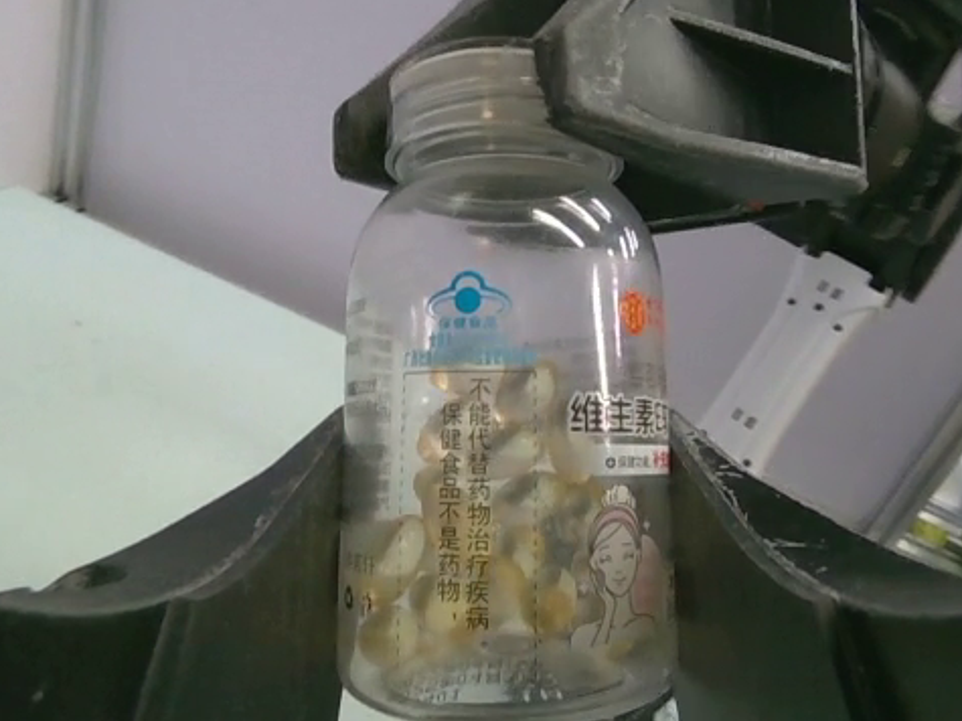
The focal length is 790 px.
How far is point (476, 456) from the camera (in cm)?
10.7
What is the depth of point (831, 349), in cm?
52.0
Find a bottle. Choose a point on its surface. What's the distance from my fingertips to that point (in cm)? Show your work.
Where the fingertips would meet: pixel (509, 404), depth ≈ 14.9 cm
Bottle: pixel (505, 592), depth ≈ 10.3 cm
Forward = object depth - fingertip depth = 10.3 - 14.9 = -4.6 cm
Right of the fingertips ≈ 0.0 cm
Down from the fingertips ≈ 1.9 cm
Straight-line distance = √(forward² + right² + down²) = √((-4.6)² + 0.0² + 1.9²) = 5.0 cm
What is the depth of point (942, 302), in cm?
75.0
